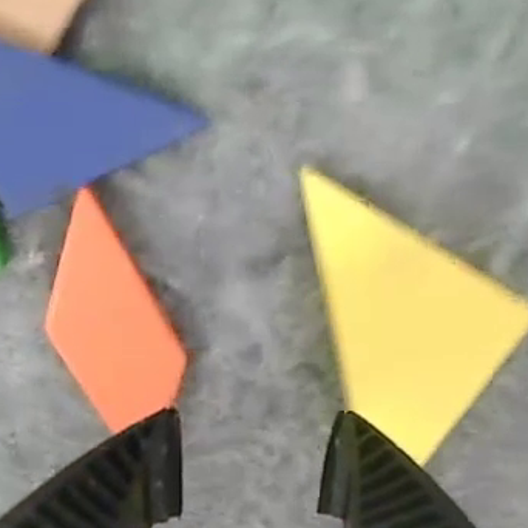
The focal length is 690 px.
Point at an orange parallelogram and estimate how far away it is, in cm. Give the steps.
Location: (113, 334)
Opposite edges: (52, 343), (148, 284)
Apparent span = sqrt((148 - 52)^2 + (343 - 284)^2) = 113 px
Real span ≈ 2.7 cm
Distance from the camera = focal length * real span / apparent span = 690 * 2.7 / 113 = 16.5 cm
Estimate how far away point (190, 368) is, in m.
0.180
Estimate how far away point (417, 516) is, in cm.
10.4
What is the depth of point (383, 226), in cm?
16.3
